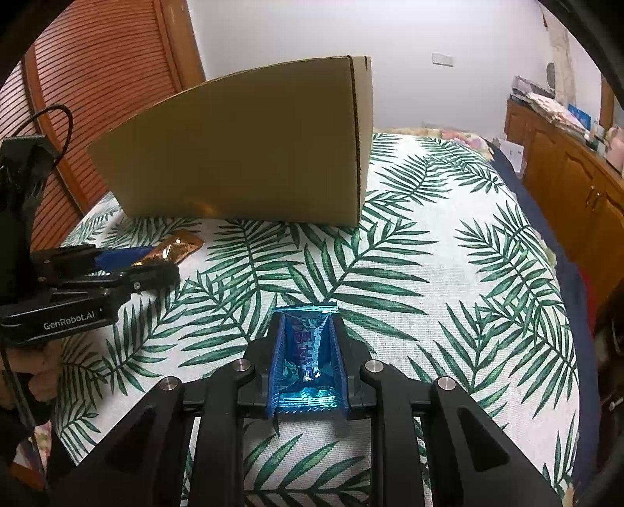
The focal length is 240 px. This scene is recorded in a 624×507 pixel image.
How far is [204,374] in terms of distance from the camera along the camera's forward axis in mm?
119

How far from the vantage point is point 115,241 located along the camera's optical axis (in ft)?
0.77

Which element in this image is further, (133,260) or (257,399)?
(133,260)

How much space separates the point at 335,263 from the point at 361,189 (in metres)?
0.06

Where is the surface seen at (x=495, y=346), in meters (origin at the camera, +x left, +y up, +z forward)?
(-0.110, -0.051, 0.101)

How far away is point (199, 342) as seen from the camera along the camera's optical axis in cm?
13.4

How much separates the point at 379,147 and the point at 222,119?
0.22 metres

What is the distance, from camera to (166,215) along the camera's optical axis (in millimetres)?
237

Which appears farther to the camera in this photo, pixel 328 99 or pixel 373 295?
pixel 373 295

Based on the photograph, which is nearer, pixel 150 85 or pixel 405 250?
pixel 405 250

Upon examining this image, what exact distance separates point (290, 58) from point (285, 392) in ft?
6.87

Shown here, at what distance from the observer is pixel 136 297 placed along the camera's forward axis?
6.52 inches

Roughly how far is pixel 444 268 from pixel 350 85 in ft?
0.42

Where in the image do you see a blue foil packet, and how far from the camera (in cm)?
(307, 351), 10.8 cm

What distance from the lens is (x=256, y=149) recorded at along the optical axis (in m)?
0.15

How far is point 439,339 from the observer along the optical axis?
113 millimetres

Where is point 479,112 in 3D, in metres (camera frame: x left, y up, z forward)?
(-1.408, 1.186, 1.289)

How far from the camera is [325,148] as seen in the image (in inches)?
5.38
